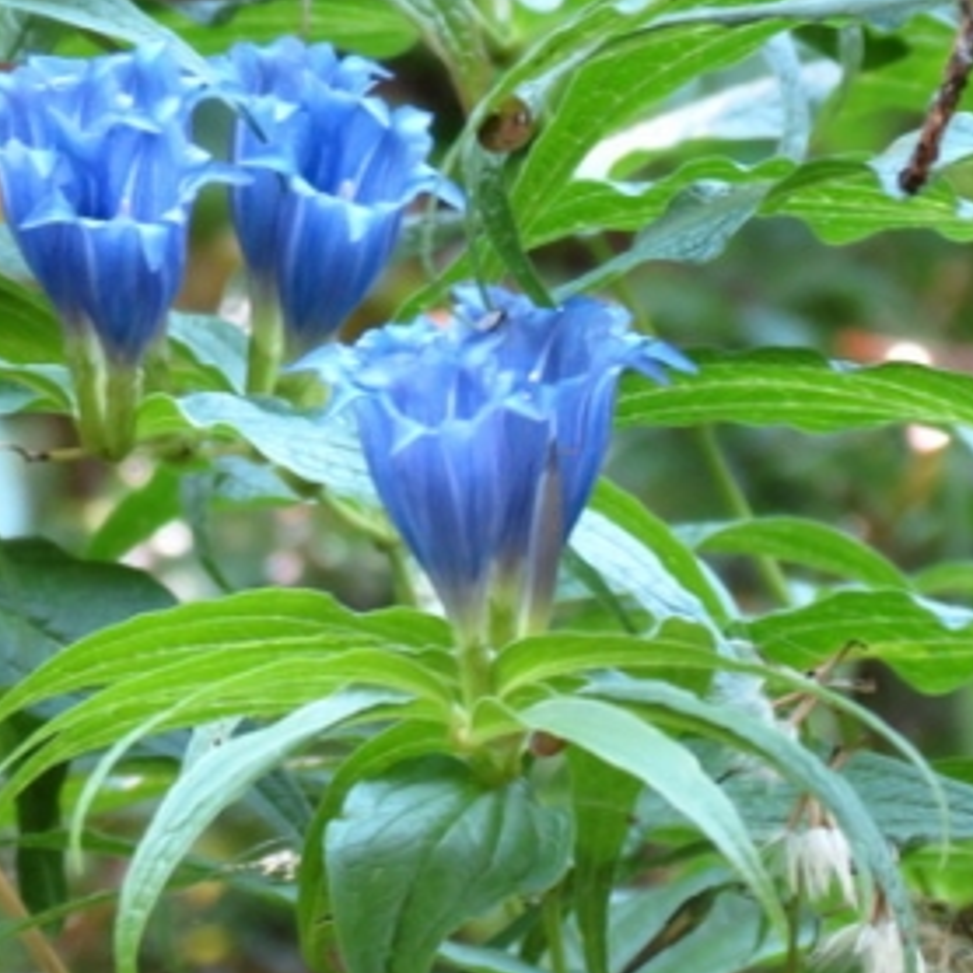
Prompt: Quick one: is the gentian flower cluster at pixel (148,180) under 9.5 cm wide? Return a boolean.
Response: true

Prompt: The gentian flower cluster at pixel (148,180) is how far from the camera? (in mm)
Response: 621 mm

